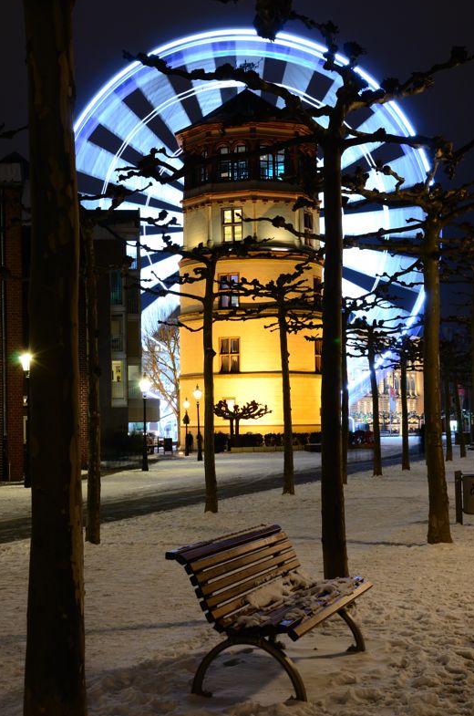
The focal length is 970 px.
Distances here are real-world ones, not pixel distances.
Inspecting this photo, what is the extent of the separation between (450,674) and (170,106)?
59812mm

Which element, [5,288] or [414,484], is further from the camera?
[5,288]

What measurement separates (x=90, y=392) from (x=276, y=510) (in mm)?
6517

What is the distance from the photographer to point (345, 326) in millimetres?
29337

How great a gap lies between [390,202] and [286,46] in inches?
1888

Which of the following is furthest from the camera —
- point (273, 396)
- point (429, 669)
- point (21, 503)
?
point (273, 396)

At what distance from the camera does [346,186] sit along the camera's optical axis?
13855mm

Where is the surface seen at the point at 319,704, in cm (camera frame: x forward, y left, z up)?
(564, -48, -201)

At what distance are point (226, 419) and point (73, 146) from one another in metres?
57.1

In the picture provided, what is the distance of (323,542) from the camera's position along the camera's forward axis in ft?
32.8

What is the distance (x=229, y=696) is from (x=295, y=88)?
196 ft

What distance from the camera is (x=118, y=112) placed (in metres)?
58.7

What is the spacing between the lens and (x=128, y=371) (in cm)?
5167

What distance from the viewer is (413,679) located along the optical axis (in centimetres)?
620

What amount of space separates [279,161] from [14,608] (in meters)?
58.1

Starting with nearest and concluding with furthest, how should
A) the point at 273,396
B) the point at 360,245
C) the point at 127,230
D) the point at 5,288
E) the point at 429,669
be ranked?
the point at 429,669 < the point at 360,245 < the point at 5,288 < the point at 127,230 < the point at 273,396

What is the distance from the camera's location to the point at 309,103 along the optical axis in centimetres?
5898

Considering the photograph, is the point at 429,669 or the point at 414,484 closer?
the point at 429,669

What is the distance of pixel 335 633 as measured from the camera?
785cm

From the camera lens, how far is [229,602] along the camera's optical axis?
6.41 meters

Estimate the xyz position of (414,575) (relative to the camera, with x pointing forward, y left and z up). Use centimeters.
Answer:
(1090, -199, -244)

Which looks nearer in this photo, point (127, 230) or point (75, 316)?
point (75, 316)

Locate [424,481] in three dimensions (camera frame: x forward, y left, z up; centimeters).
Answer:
(2874, -555, -365)
